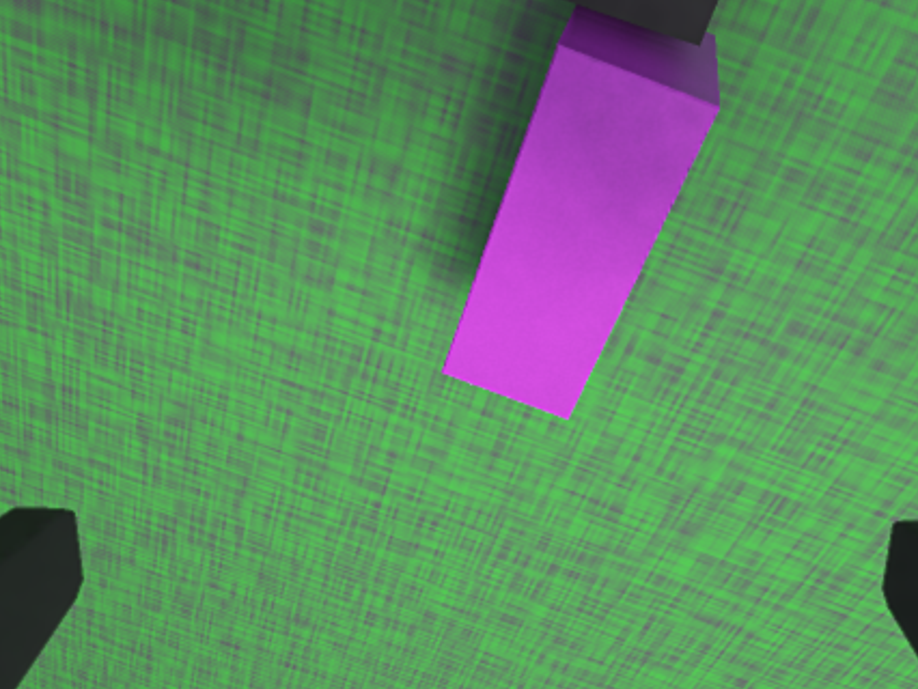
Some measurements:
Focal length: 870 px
1. I need to center on the block located at (582, 205). Shift left or right?
My answer: right.
2. How far is the spot at pixel (345, 683) from the fingertips, broken down into sideways, up-down and forward-back?
Move the gripper 2.5 inches to the left, 7.8 inches down and 8.8 inches forward.
3. What's the left-right and up-down distance between where the gripper is pointing and the spot at pixel (671, 13)?
Slide 1.4 inches to the right and 2.5 inches up.
4. How far in front of the end effector tip, along its axis, is the block located at (582, 205)?
Approximately 3.4 inches.
5. Is the spot at pixel (89, 681) sitting left or right of the fingertips?
My answer: left.
6. Would moving the gripper 7 inches in its pointing direction leave it still before the spot at pixel (671, 13)? Reply YES or NO.
NO
7. In the wrist-mounted camera's picture, how far above or below the tool's aim does the block located at (582, 205) appear?
Offset is 1.0 inches up.
